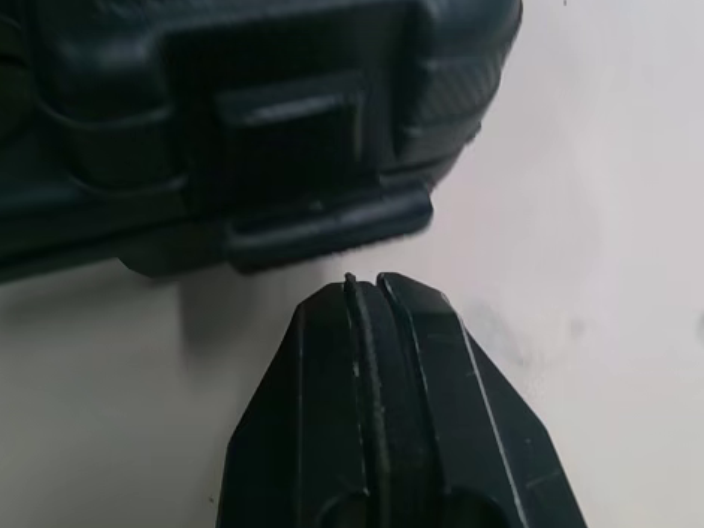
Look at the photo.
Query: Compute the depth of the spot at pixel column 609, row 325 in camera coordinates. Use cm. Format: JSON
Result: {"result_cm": 11.4}
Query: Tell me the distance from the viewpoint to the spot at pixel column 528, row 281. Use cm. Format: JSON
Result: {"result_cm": 11.3}
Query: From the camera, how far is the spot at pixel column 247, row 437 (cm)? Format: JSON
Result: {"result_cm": 6.3}
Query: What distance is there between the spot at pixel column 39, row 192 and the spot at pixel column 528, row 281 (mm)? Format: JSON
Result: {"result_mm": 85}
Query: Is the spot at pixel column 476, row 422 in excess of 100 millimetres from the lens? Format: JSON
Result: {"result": false}
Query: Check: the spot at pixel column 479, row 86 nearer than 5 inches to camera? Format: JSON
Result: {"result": true}
